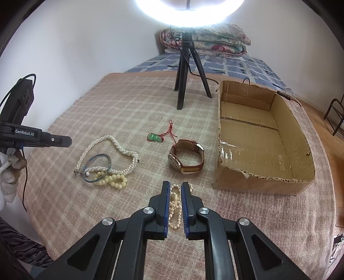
Between the pink plaid blanket at x=129, y=103 and the empty cardboard box at x=262, y=179, the lens is nearest to the empty cardboard box.
Relative to the camera, the folded quilt at x=206, y=41 sits at a depth of 77.8 cm.
Of the brown-strap watch at x=185, y=156 and pixel x=230, y=192, the one farther from the camera is the brown-strap watch at x=185, y=156.
Along the camera's viewing axis, pixel x=216, y=250 is 4.3 cm out.
Between the black tripod at x=184, y=73 and pixel x=129, y=66, the lens is nearest to the black tripod at x=184, y=73.
In camera coordinates, pixel x=170, y=92 has a depth of 38.8 cm.
Comparing pixel x=175, y=54 with pixel x=198, y=219, the object at greater depth is pixel x=175, y=54.
